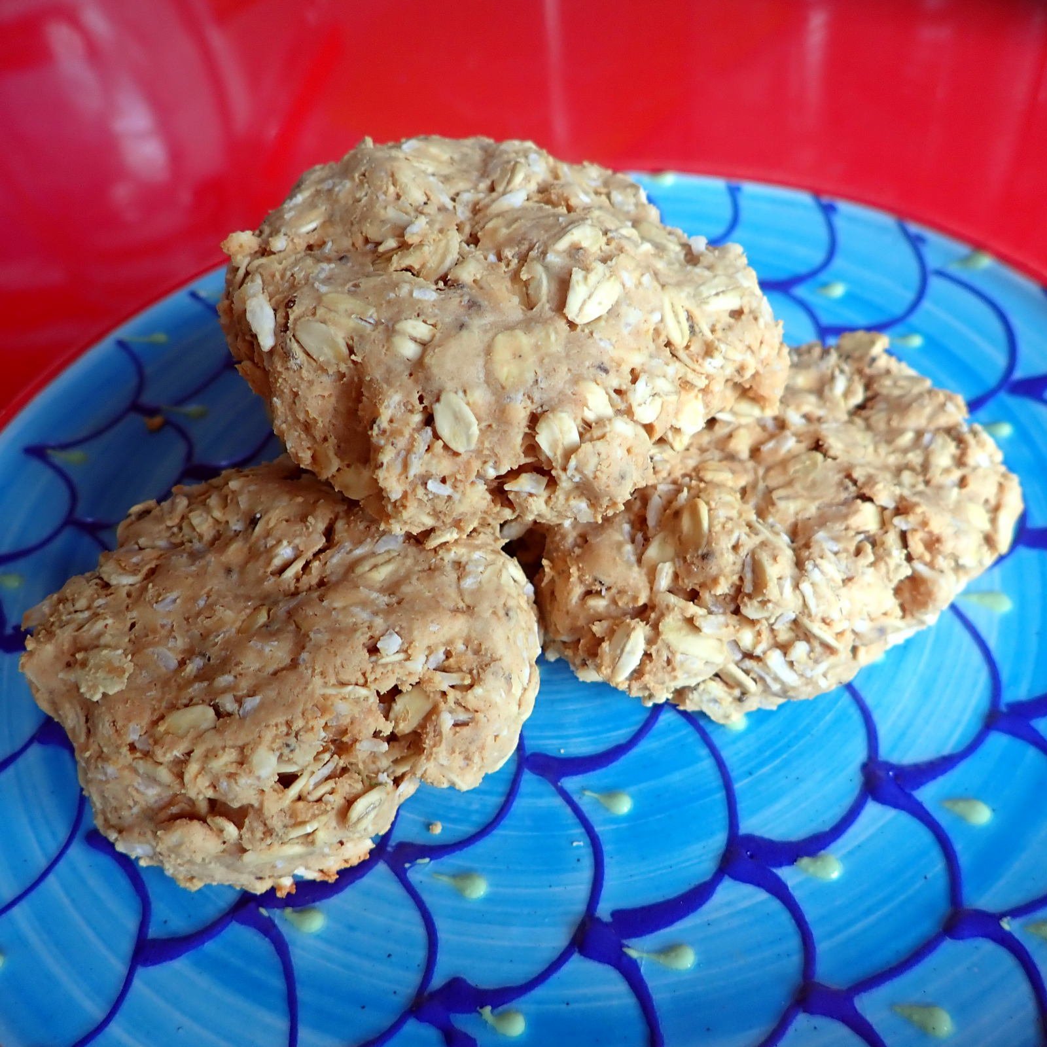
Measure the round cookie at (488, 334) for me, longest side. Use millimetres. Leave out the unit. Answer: 72
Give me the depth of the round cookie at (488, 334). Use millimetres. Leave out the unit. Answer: 183
